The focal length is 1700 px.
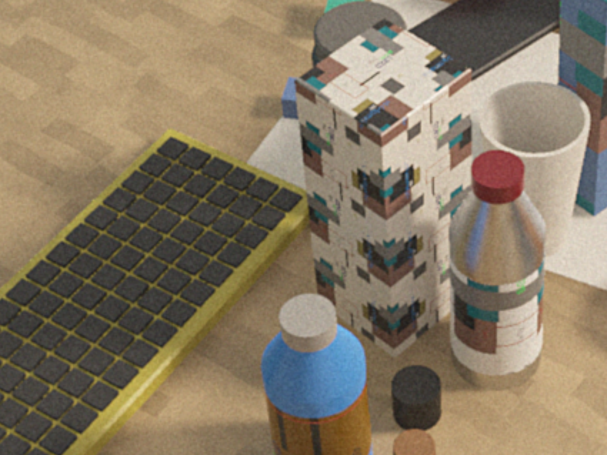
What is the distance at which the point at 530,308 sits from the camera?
0.98 metres

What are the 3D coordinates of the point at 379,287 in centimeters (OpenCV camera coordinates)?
(4.5, 3.6, 101.0)

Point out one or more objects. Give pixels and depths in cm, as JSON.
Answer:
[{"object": "bottle", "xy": [496, 275], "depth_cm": 94.9}]

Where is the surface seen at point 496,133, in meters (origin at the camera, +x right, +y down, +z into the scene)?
(0.122, -0.060, 1.068)

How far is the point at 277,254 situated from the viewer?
110.9 centimetres

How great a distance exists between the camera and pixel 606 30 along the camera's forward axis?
1.00 metres

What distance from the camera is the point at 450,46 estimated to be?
1230mm

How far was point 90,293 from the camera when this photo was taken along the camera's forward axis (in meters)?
1.08

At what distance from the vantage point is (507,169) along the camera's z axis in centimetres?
92.4

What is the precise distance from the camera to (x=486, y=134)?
102.7 centimetres

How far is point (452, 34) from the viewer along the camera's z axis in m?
1.24
